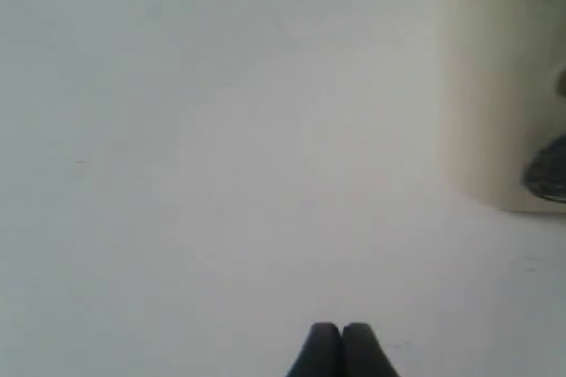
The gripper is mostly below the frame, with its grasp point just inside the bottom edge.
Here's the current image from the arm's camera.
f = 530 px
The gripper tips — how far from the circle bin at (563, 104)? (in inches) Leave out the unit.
5.4
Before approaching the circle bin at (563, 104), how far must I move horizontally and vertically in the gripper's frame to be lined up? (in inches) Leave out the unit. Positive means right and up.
(3.3, 1.6)
